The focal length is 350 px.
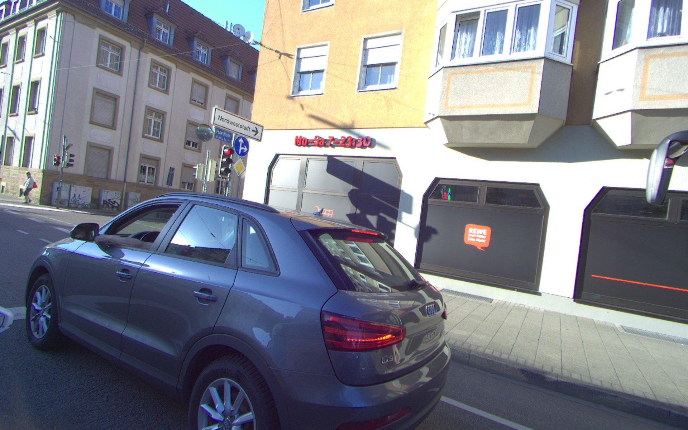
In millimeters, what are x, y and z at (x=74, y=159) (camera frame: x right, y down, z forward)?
(-16962, -3929, 22138)

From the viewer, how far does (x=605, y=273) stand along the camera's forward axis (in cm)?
755

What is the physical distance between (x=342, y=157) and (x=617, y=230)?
23.1 feet

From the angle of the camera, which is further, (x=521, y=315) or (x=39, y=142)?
(x=39, y=142)

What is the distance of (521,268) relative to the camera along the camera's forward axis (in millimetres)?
8331

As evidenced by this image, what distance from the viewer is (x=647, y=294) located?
23.6ft

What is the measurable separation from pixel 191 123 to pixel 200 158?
2.77 m

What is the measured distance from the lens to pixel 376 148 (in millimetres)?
10229

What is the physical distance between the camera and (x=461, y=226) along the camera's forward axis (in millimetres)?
9036

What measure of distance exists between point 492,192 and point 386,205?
9.20ft

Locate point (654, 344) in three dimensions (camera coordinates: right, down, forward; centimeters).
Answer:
(539, 201, 618)

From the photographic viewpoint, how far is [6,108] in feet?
80.5

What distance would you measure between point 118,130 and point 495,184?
82.5 feet

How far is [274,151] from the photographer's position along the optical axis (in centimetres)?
1217

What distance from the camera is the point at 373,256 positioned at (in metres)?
2.62

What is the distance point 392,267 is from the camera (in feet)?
8.53

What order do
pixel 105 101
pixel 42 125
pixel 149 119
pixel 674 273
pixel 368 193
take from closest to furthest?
pixel 674 273 < pixel 368 193 < pixel 42 125 < pixel 105 101 < pixel 149 119

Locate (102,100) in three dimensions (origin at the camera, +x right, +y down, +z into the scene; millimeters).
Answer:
(-16012, -7867, 23268)

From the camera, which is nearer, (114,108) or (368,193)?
(368,193)

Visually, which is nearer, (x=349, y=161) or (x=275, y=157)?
(x=349, y=161)

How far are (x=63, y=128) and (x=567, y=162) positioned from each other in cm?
2630

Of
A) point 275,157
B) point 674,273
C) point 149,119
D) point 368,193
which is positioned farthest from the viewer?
point 149,119

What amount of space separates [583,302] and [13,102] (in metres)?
34.2
